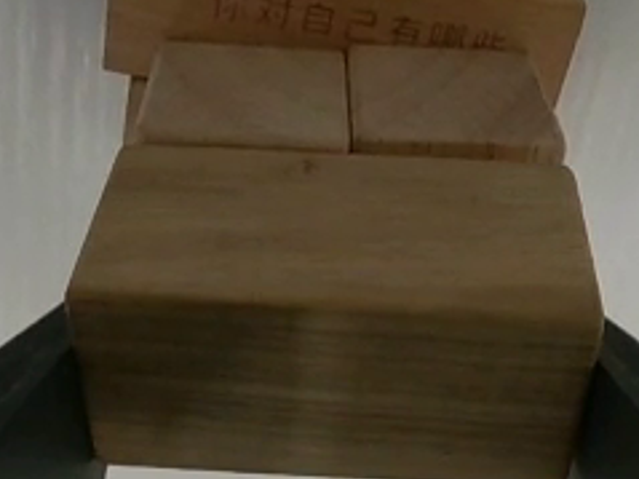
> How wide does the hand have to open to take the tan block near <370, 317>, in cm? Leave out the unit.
4.0
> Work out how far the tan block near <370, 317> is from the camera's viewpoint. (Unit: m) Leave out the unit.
0.117
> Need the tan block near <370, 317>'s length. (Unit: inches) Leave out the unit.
2.3
